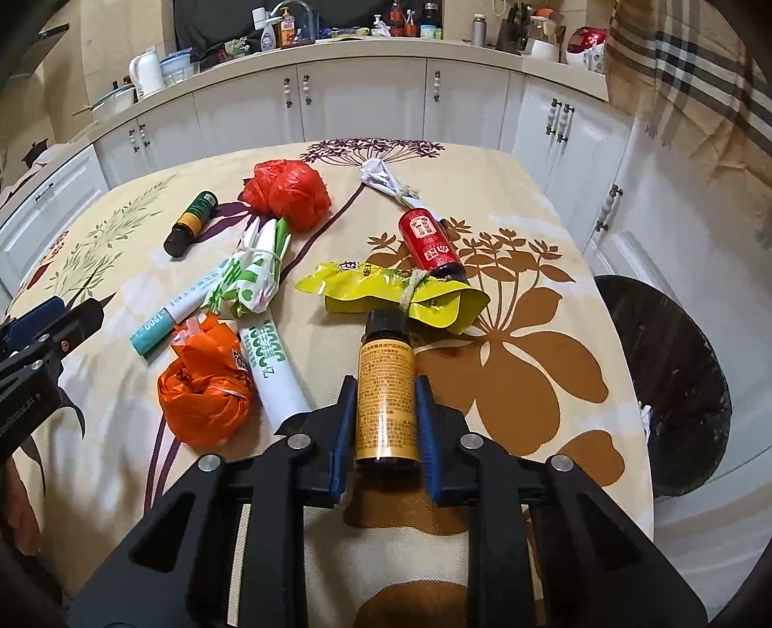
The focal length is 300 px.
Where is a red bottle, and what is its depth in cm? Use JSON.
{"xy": [430, 239], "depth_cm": 16.0}
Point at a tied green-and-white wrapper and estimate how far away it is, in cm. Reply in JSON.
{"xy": [251, 276], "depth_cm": 14.0}
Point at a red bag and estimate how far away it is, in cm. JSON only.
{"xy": [287, 191], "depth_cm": 17.9}
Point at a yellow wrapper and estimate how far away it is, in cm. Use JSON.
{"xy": [386, 290], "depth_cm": 14.2}
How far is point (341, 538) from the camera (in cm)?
8.7
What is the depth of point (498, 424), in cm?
11.6
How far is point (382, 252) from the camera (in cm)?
18.6
